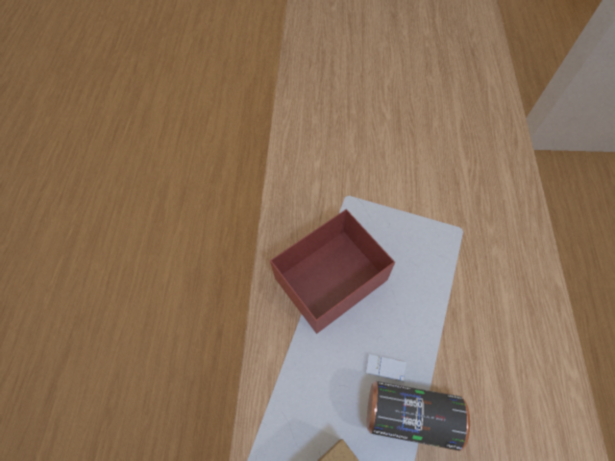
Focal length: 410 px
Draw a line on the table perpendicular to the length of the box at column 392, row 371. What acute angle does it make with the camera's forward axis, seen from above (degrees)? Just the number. 13
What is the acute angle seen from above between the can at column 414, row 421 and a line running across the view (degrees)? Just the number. 10
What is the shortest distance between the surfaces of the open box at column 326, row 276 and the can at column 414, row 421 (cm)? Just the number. 10.5
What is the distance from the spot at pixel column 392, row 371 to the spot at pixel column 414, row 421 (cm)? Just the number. 8.9
